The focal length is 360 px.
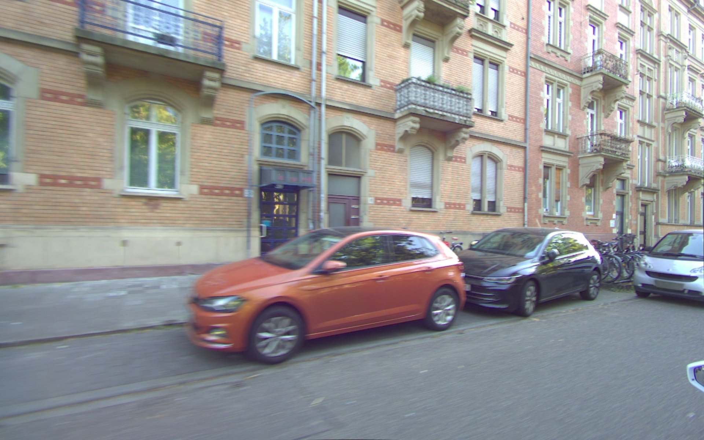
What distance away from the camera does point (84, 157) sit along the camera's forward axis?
24.9 feet

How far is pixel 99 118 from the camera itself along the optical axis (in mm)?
7666

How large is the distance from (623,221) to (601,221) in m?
2.43

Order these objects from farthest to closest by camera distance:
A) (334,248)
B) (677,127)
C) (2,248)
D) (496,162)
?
(677,127)
(496,162)
(2,248)
(334,248)

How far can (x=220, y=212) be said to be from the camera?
898 centimetres

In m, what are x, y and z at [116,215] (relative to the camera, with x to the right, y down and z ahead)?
(-5.19, -0.15, 7.87)

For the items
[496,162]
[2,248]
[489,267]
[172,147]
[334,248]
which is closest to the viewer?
[334,248]

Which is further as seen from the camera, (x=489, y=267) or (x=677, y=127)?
(x=677, y=127)

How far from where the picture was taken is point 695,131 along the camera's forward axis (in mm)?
25085

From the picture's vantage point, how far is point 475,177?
1405cm

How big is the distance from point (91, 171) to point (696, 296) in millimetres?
12746

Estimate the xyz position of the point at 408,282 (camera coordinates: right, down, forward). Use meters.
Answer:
(0.74, 0.79, 4.94)

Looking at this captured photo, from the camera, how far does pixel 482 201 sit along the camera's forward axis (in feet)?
46.1

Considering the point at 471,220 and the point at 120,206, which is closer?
the point at 120,206

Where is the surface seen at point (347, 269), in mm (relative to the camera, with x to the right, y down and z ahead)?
(-87, 556, 4469)

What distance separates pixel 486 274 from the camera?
6170mm

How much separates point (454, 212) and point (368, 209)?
377cm

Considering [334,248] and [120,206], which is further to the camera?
[120,206]

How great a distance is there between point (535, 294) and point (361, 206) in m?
5.84

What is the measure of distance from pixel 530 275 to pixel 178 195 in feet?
25.3

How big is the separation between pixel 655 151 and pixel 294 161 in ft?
75.3

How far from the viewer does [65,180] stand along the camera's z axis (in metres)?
7.40

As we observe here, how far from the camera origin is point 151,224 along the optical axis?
8.20 metres
